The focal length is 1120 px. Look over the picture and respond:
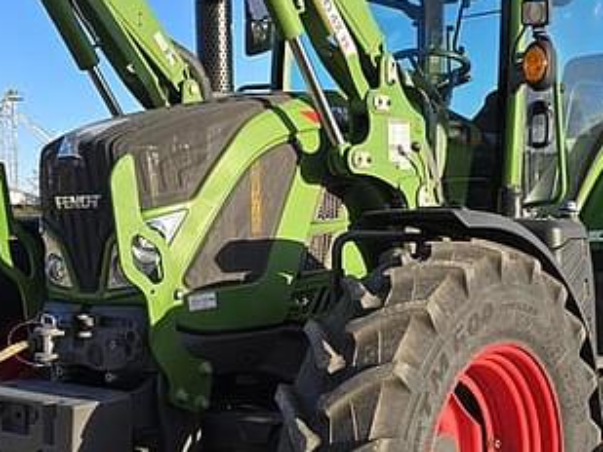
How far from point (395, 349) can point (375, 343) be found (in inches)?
2.2

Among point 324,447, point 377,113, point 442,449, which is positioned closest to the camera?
point 324,447

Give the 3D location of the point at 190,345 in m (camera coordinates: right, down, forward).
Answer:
(-0.37, 0.40, 3.76)

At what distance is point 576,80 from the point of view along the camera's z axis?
17.1 feet

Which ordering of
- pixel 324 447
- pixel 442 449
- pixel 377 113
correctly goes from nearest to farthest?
pixel 324 447
pixel 442 449
pixel 377 113

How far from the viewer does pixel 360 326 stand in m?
3.01

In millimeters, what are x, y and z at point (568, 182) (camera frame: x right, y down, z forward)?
(1213, -199, 5068)

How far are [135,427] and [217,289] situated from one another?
0.56 metres

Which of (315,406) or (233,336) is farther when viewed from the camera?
(233,336)

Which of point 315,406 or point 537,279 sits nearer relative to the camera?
point 315,406

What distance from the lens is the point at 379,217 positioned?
3.67 meters

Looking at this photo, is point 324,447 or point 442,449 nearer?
point 324,447

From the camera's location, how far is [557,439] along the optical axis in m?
3.61

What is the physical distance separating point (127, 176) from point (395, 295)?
107 cm

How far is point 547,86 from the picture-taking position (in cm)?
431

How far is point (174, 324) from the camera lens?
12.3 ft

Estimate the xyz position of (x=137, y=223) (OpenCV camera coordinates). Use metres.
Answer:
(-0.54, -0.01, 3.72)

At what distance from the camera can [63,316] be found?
12.9ft

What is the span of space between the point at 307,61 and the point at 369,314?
3.61 feet

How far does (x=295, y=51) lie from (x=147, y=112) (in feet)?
2.26

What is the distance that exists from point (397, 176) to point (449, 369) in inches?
46.7

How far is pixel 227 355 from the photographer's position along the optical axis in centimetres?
387

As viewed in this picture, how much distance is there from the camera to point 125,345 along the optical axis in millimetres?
3738
